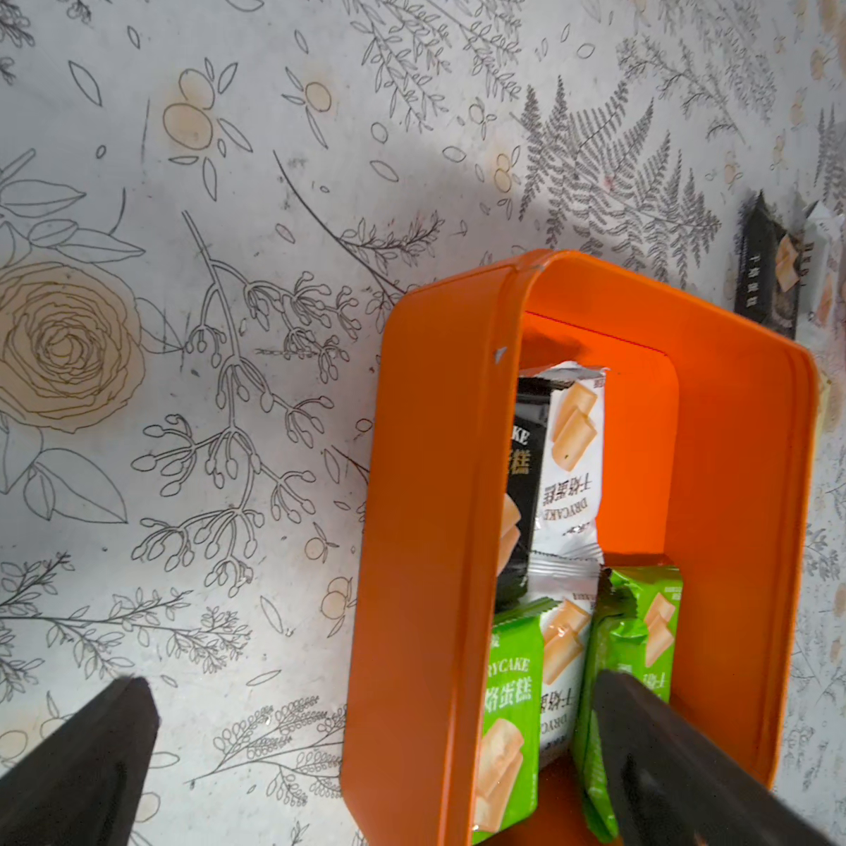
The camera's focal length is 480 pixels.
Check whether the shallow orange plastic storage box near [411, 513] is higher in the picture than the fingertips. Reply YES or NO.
YES

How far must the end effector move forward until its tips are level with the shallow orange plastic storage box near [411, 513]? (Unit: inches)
2.1

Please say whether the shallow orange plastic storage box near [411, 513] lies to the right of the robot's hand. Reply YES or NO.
YES

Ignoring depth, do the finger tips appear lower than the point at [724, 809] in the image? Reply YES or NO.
NO

